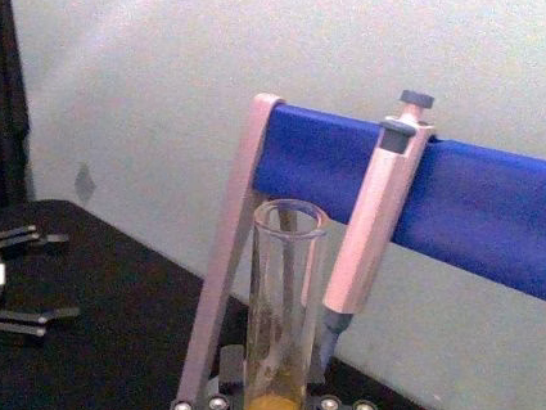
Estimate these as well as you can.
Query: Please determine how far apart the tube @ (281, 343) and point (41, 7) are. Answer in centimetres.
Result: 86.1
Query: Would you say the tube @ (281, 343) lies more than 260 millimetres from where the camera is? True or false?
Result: False
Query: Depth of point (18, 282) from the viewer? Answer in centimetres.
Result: 61.1
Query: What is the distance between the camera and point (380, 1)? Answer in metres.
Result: 0.426
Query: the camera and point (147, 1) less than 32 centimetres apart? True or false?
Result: False
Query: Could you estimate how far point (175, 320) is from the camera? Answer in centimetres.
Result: 56.6
